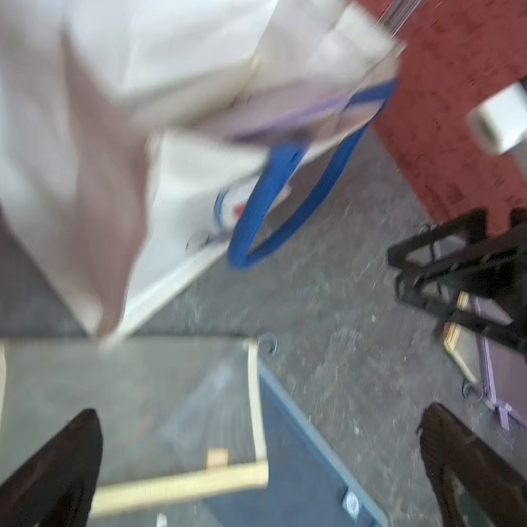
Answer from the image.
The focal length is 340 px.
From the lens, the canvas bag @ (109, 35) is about 29 cm away.
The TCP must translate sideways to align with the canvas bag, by 13 cm to the left.
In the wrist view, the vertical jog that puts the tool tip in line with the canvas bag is 10 cm up.
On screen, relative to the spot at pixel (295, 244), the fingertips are lower.
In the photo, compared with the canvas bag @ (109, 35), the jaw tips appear lower.
